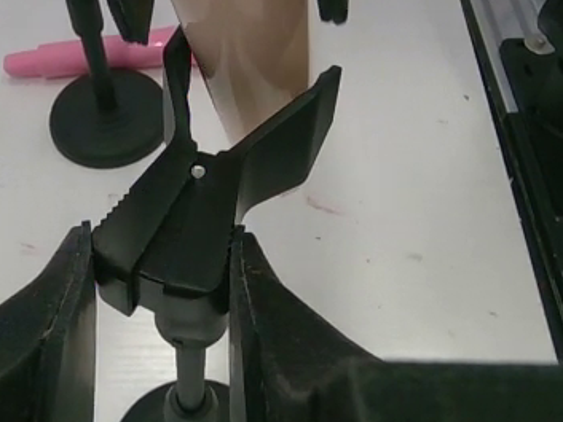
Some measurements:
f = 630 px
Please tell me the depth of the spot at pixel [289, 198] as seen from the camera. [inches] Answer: It's roughly 20.3 in from the lens.
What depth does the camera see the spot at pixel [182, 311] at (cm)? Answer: It's roughly 13.4 cm from the lens.
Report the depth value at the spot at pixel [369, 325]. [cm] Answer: 46.1 cm, roughly.
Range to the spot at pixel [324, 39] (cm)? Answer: The depth is 62.2 cm.
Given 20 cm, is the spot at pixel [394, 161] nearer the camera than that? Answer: No
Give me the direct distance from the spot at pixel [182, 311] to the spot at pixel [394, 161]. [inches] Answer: About 16.9 in apart.
